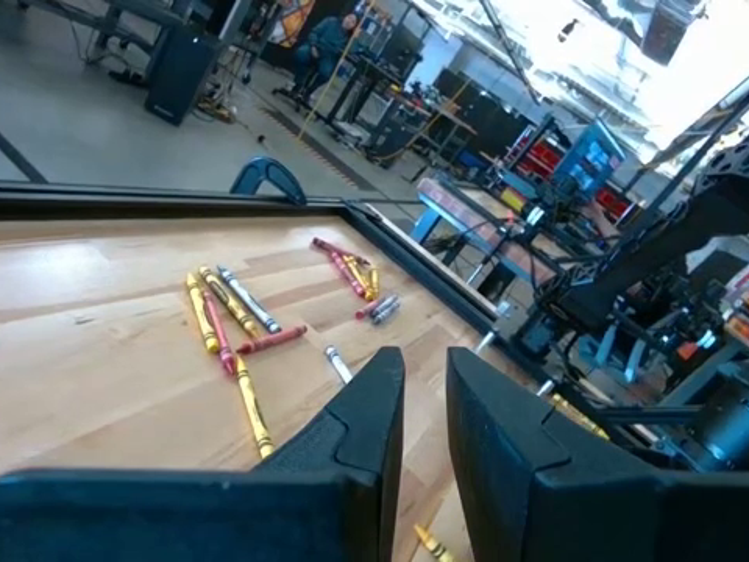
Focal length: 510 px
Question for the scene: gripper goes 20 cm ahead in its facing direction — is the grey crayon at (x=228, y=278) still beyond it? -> Yes.
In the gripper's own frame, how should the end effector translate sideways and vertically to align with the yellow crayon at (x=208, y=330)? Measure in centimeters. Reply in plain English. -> Move the gripper 14.5 cm to the left and 10.9 cm down.
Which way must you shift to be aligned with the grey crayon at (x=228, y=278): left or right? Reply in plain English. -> Should be left.
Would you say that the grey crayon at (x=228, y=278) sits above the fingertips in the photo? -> Yes.
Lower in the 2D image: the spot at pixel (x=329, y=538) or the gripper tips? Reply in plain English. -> In the 2D image, the spot at pixel (x=329, y=538) appears lower than the gripper tips.
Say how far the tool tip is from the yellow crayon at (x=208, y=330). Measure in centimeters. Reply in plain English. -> roughly 31.2 cm
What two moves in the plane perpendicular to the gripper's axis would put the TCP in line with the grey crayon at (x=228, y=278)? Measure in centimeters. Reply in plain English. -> The sideways and vertical offset from the gripper's axis to the grey crayon at (x=228, y=278) is 15.2 cm to the left and 9.6 cm down.
